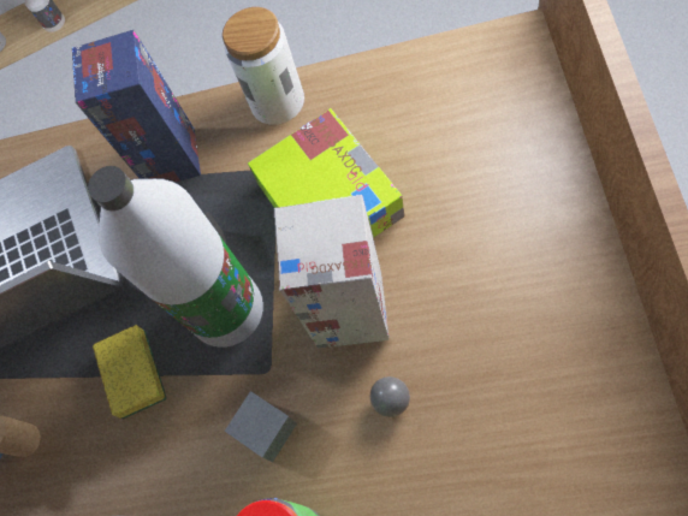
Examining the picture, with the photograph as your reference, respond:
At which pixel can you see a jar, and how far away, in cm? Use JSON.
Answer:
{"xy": [264, 65], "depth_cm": 77.0}

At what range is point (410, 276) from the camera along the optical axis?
78.9cm

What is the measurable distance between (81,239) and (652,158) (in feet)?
2.034

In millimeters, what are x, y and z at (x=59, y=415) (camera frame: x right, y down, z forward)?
(-320, 178, 782)

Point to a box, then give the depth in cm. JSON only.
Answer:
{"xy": [327, 172], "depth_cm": 78.6}

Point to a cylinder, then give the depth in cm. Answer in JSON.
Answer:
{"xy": [6, 436], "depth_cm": 71.2}

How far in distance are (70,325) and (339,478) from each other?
361mm

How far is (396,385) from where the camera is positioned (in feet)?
2.333

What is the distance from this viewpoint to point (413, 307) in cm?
77.6

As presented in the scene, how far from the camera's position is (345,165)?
78.6 centimetres

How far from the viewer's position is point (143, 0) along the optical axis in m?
1.837

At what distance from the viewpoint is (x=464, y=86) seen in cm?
86.6

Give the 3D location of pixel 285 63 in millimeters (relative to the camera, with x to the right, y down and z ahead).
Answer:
(-65, -216, 794)

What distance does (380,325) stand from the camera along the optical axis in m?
0.712

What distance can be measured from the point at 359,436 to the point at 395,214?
23.9 centimetres

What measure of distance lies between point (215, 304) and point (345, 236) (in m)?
0.156

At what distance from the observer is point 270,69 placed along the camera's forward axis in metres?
0.779
